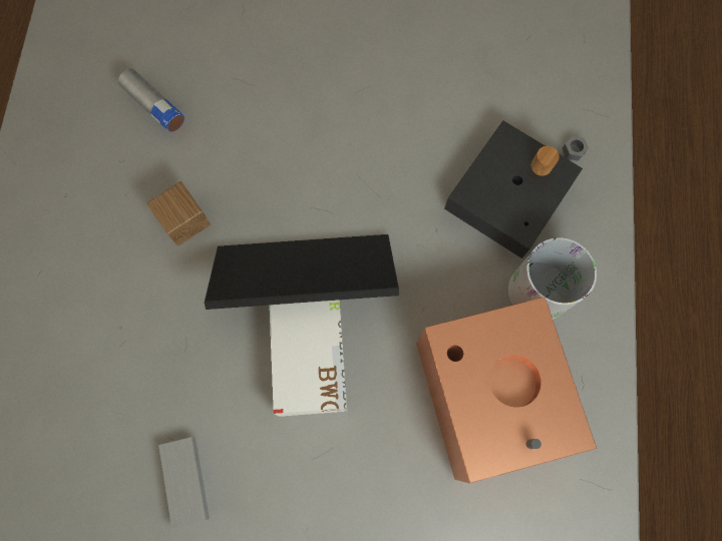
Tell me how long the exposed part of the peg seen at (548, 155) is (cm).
2

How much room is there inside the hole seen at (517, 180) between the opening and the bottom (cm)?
1

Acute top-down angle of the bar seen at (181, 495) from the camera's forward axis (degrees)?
15

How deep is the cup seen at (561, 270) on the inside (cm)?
7

